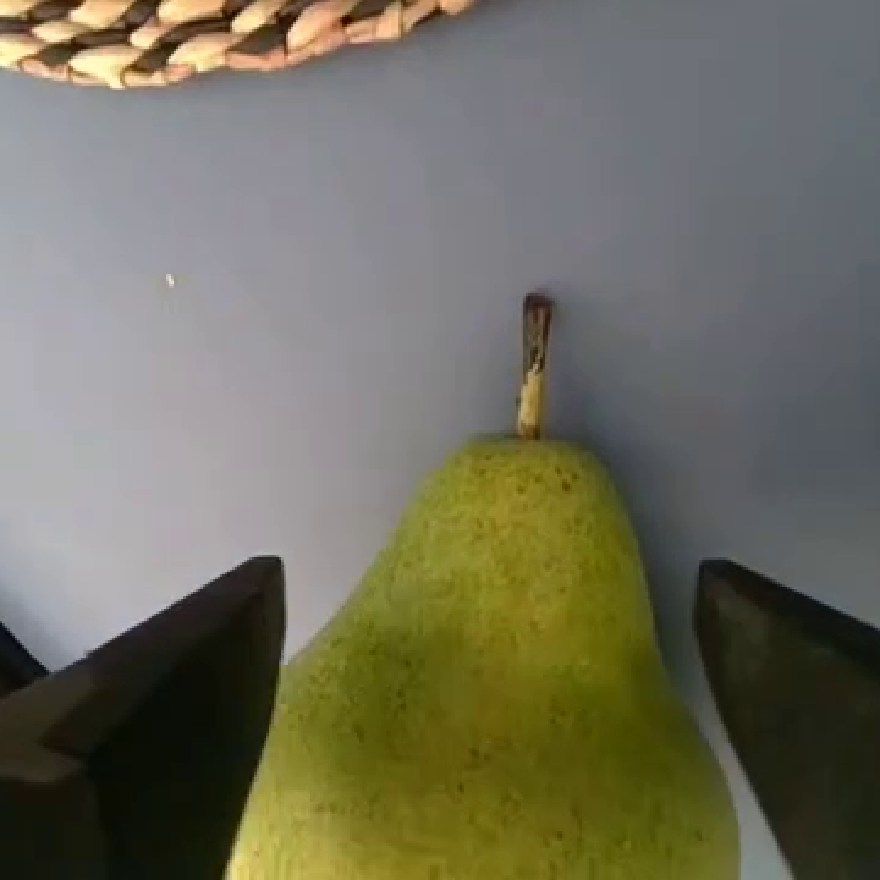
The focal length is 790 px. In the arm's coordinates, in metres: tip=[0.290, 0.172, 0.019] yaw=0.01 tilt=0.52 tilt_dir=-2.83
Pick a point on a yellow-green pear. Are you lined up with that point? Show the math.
Yellow-green pear: pixel (497, 661)
Going straight down, the gripper lands at: (504, 585)
Offset right in the picture ≈ 0.007 m
Offset up in the picture ≈ 0.003 m
Picture right, in the arm's axes = (cos(yaw), sin(yaw)) = (cos(0.01), sin(0.01)) = (1.000, 0.010)
Picture up, in the arm's axes = (-sin(yaw), cos(yaw)) = (-0.010, 1.000)
Move = offset right · picture right + offset up · picture up = 0.007 · (1.000, 0.010) + 0.003 · (-0.010, 1.000) = (0.007, 0.003) m
New position = tip + move = (0.290, 0.172) + (0.007, 0.003) = (0.297, 0.175) m
Distance to move = √(0.007² + 0.003²) = 0.008 m
Lined up (within 0.02 m)? 0.008 < 0.02, so yes
